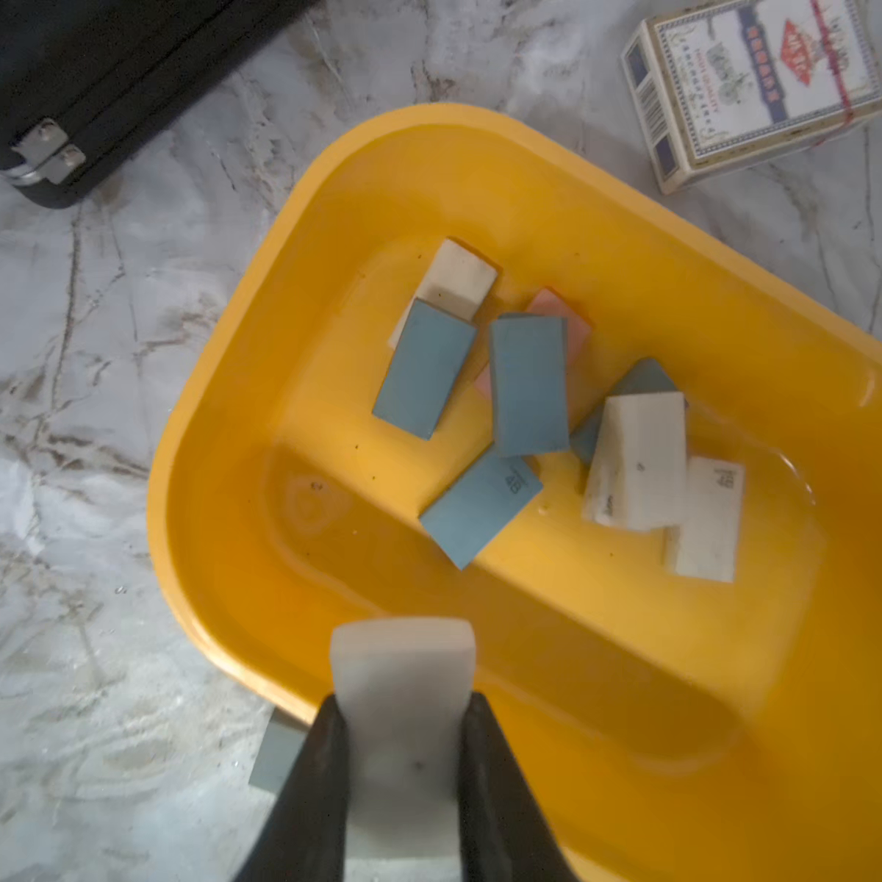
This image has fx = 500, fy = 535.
The true width of the blue eraser at pixel (437,338) is 0.9in.
The distance between the camera and the blue eraser at pixel (437,338) comes out to 6.9in.
Relative to the camera, the storage box at pixel (750,78) sits at a depth of 7.6in.
The span of the blue eraser at pixel (437,338) along its longest direction is 1.7in.
The photo places the white eraser at pixel (702,543) at a depth of 7.5in.
The photo places the yellow box at pixel (755,727) at a depth of 7.7in.
